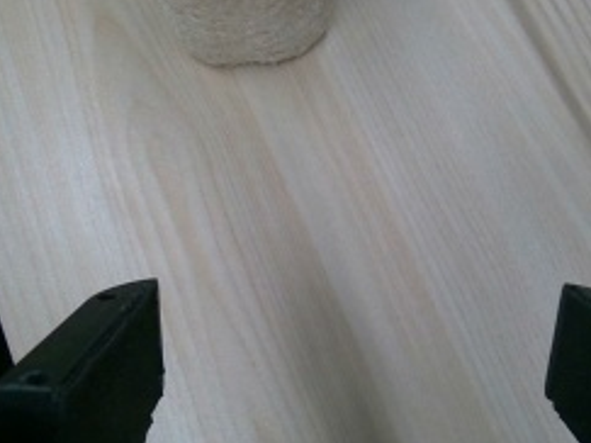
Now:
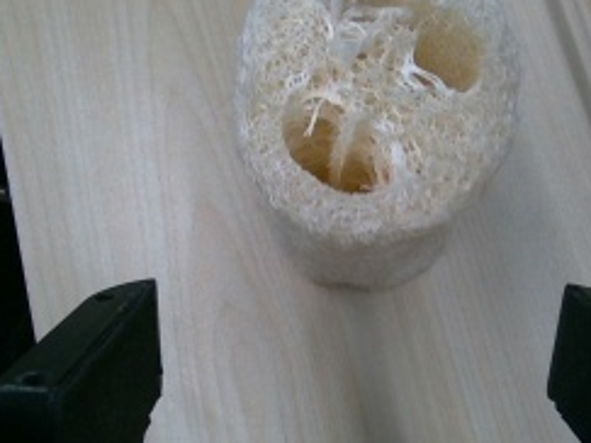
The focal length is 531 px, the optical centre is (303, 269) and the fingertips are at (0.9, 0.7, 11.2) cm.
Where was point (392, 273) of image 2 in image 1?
[287, 40]
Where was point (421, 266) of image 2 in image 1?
[313, 30]
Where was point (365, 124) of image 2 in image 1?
out of view
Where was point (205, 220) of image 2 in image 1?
[105, 28]
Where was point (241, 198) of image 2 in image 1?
[136, 0]
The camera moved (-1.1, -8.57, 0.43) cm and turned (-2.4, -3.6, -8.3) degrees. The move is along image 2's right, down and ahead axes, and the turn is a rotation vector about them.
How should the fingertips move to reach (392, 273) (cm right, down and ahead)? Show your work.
Match in image 1: (287, 40)
Lens distortion: small
Corrected for the turn = (287, 40) rotated by (2.4, 3.6, 8.3) degrees = (356, 15)
Disparity in y = 15 - 273 = -258 px
Pixels from centre = 15 - 269 = -254 px
Depth = (focal length * move down - pixels from centre * move ahead) / disparity = (531 * (-8.57) - (-254) * 0.43) / (-258) = (-4550.67 - (-109.22)) / (-258) = -4441.45 / (-258) = 17.2 cm
Right of the camera = (x - centre x) * depth / focal length = (392 - 303) * 17.2 / 531 = 2.9 cm
Down from the camera = (y - centre y) * depth / focal length = (273 - 269) * 17.2 / 531 = 0.1 cm
From the fingertips = (right, down, depth) - fingertips = (2.9, 0.1, 17.2) - (0.9, 0.7, 11.2) = (2.0, -0.6, 6.0) cm
Between the fingers? no
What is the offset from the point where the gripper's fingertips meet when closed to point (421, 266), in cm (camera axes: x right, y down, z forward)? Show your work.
Match in image 1: (313, 30)
Lens distortion: small
Corrected for the turn = (313, 30) rotated by (2.4, 3.6, 8.3) degrees = (384, 8)
Disparity in y = 8 - 266 = -258 px
Pixels from centre = 8 - 269 = -261 px
Depth = (focal length * move down - pixels from centre * move ahead) / disparity = (531 * (-8.57) - (-261) * 0.43) / (-258) = (-4550.67 - (-112.23)) / (-258) = -4438.44 / (-258) = 17.2 cm
Right of the camera = (x - centre x) * depth / focal length = (421 - 303) * 17.2 / 531 = 3.8 cm
Down from the camera = (y - centre y) * depth / focal length = (266 - 269) * 17.2 / 531 = -0.1 cm
From the fingertips = (right, down, depth) - fingertips = (3.8, -0.1, 17.2) - (0.9, 0.7, 11.2) = (2.9, -0.8, 6.0) cm
Between the fingers? no
